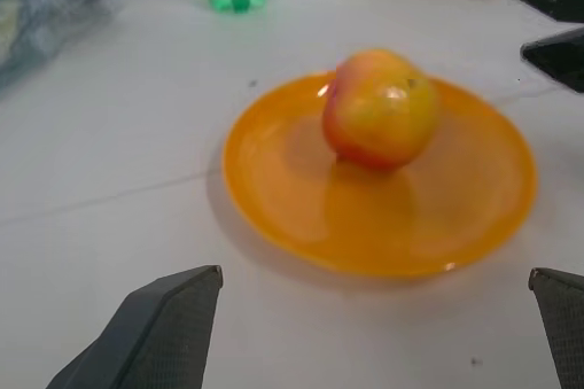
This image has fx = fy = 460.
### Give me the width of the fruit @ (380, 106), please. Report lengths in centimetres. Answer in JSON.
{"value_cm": 7.0}

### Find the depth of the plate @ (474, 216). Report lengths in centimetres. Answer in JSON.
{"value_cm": 27.4}

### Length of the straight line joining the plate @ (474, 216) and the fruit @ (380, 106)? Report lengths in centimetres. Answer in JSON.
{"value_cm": 8.6}

